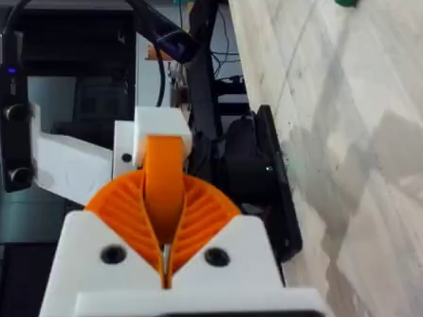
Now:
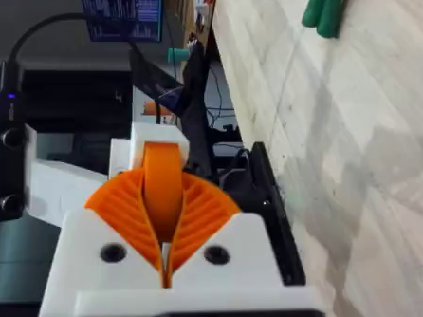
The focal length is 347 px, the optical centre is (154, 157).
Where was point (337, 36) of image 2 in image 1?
[355, 5]
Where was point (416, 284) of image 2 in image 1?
[407, 266]
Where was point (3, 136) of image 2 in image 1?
[6, 111]
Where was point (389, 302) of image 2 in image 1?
[379, 277]
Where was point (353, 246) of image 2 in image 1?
[350, 221]
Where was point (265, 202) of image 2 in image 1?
[267, 168]
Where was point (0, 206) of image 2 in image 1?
[9, 177]
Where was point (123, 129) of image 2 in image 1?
[127, 73]
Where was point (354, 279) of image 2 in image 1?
[348, 252]
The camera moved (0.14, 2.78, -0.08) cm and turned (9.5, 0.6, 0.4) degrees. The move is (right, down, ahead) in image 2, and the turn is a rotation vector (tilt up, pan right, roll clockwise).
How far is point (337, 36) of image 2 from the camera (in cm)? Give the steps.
Match in image 1: (355, 5)
Lens distortion: small
Corrected for the turn = (355, 5) rotated by (-9.5, -0.6, -0.4) degrees = (338, 69)
Parallax in y = 69 − 36 = 33 px
Pixels from centre = 69 − 157 = -88 px
Depth = (focal length × move down − pixels from centre × move ahead) ÷ parallax = (347 × 2.78 − (-88) × (-0.08)) ÷ 33 = (964.66 − 7.04) ÷ 33 = 957.62 ÷ 33 = 29.0 cm
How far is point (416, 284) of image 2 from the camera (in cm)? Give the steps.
Match in image 1: (407, 266)
Lens distortion: small
Corrected for the turn = (407, 266) rotated by (-9.5, -0.6, -0.4) degrees = (420, 330)
Parallax in y = 330 − 284 = 46 px
Pixels from centre = 330 − 157 = 173 px
Depth = (focal length × move down − pixels from centre × move ahead) ÷ parallax = (347 × 2.78 − 173 × (-0.08)) ÷ 46 = (964.66 − (-13.84)) ÷ 46 = 978.5 ÷ 46 = 21.3 cm
